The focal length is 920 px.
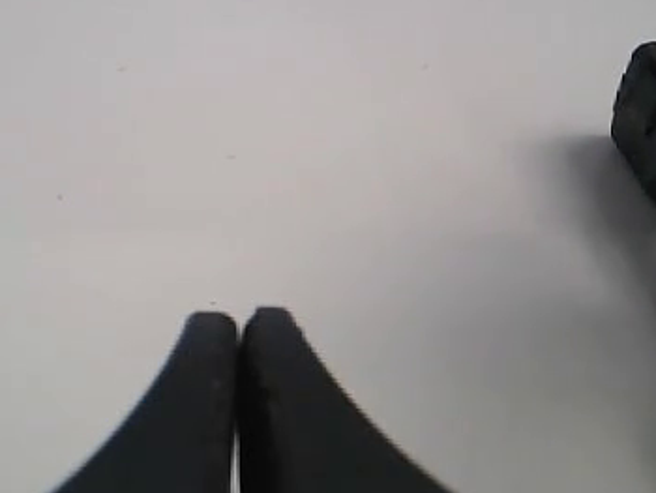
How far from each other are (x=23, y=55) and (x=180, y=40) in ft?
0.334

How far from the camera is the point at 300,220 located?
1.454ft

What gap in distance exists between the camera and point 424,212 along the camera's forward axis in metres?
0.454

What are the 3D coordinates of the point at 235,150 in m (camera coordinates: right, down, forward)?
(-0.049, -0.051, 0.489)

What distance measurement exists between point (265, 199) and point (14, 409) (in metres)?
0.165

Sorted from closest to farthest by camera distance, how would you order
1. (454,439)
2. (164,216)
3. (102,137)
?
(454,439) → (164,216) → (102,137)

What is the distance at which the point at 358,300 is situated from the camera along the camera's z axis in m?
0.401

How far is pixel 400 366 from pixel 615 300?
10.4 centimetres

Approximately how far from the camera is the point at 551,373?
0.376 metres

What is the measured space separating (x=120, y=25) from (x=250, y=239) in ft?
0.824

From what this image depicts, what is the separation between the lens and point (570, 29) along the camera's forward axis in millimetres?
627

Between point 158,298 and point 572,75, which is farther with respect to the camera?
point 572,75

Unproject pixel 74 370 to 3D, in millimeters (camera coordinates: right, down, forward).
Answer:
(-99, 49, 359)

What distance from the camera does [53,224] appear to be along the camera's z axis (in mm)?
430

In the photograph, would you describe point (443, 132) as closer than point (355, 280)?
No

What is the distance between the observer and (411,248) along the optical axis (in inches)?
16.98

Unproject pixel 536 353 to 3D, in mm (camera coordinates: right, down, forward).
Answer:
(82, 42, 383)

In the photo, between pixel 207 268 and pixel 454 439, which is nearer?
pixel 454 439

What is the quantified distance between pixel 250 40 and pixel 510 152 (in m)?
0.194

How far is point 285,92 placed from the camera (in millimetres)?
541

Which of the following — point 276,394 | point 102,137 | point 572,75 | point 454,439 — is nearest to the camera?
point 276,394

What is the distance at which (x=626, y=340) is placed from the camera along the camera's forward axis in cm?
39.3
